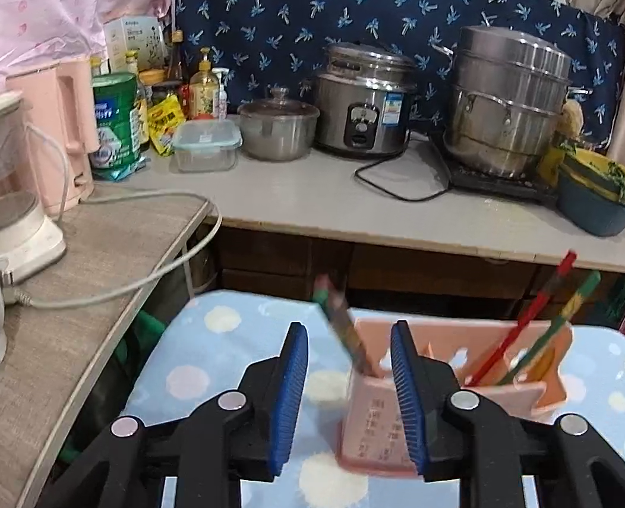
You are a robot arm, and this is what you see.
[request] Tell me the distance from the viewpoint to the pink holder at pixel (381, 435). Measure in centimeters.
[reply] Around 25.0 centimeters.
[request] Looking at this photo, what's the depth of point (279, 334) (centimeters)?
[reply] Roughly 43.3 centimeters from the viewpoint.
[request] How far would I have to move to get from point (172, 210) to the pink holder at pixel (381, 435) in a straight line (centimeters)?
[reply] Estimated: 43.9 centimeters.
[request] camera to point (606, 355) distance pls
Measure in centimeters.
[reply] It's 38.7 centimeters away.
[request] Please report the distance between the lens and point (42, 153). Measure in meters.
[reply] I'd say 0.424 meters.
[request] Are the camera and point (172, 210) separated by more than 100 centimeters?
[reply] No.
